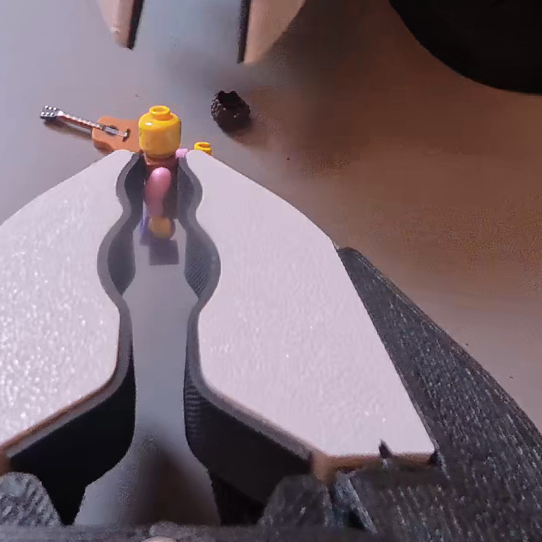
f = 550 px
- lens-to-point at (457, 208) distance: 211 mm
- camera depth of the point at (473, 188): 217 mm
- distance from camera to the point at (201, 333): 80 mm
